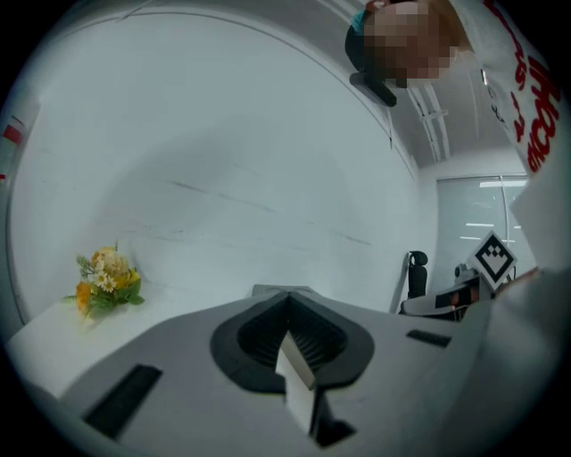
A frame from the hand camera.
The surface at (267,118) has a depth from the camera of 410 mm.
The surface at (401,225) has a depth from the camera of 1080 mm.
The surface at (178,198) has a depth from the camera of 307 mm.
